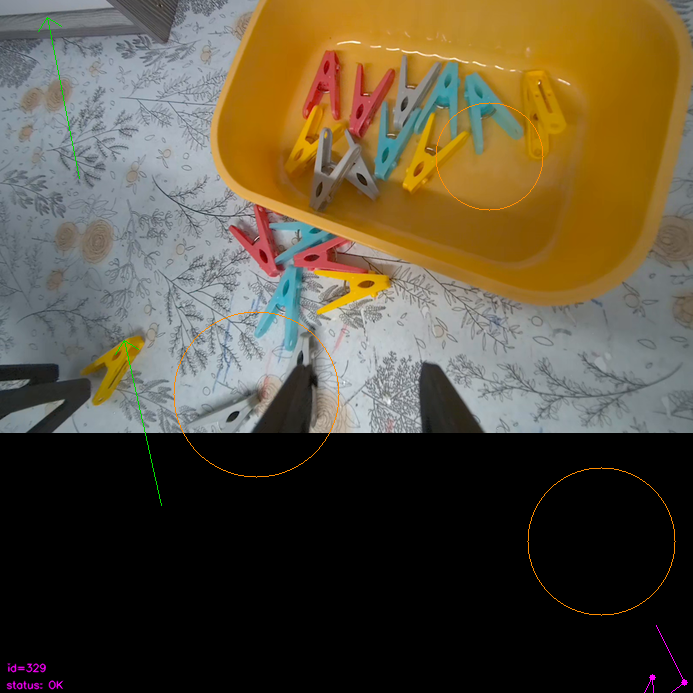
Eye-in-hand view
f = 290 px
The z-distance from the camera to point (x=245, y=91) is 21.1 cm.
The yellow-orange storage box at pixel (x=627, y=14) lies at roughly 14.2 cm from the camera.
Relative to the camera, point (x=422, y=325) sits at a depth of 19.9 cm.
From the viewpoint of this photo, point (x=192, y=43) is 30.8 cm away.
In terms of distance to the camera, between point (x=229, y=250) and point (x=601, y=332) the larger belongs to point (x=229, y=250).
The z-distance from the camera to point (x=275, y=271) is 22.8 cm.
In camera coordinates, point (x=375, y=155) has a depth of 22.6 cm.
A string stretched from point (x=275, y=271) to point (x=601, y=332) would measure 22.2 cm.
